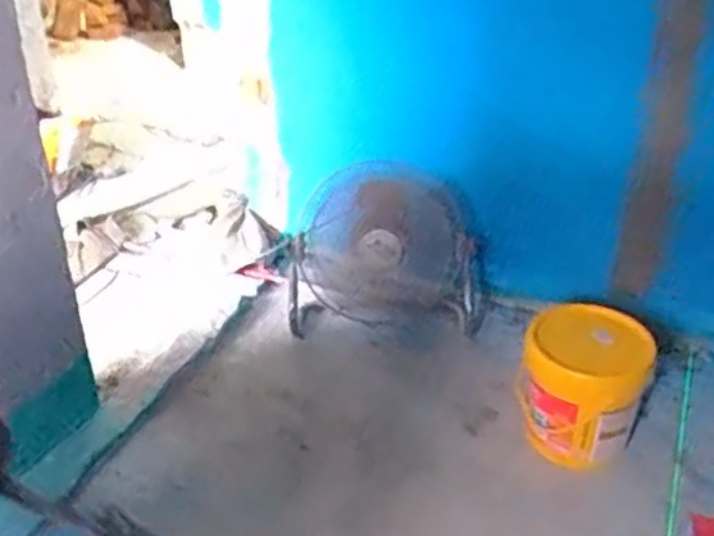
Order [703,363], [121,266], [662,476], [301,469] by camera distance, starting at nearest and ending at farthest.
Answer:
1. [662,476]
2. [301,469]
3. [703,363]
4. [121,266]

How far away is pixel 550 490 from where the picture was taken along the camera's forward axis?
5.140 ft

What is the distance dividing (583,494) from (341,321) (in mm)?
712

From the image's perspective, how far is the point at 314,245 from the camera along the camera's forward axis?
6.544ft

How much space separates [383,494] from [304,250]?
0.69 meters

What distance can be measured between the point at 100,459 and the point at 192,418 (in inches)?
8.57

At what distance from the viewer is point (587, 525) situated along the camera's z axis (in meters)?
1.50

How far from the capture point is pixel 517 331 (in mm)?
1997

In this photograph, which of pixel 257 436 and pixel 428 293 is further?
pixel 428 293

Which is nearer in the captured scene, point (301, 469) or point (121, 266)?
point (301, 469)

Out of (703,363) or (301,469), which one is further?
(703,363)

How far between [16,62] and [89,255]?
99.9cm

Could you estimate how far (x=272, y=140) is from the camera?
80.27 inches

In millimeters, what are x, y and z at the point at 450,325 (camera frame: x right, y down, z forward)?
(224, 136, 1909)

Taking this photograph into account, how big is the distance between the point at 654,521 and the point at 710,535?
166 millimetres

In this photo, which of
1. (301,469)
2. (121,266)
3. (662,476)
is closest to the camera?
(662,476)

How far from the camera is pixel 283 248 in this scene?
208.0 cm

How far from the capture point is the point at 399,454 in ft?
5.38

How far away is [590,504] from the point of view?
1.52 meters

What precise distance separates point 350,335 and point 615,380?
71.3 cm

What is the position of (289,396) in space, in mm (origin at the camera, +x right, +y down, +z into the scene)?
(-150, 284, 1772)

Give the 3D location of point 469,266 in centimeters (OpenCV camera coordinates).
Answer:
(27.4, -0.5, 193.9)

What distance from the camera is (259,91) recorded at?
6.626 ft
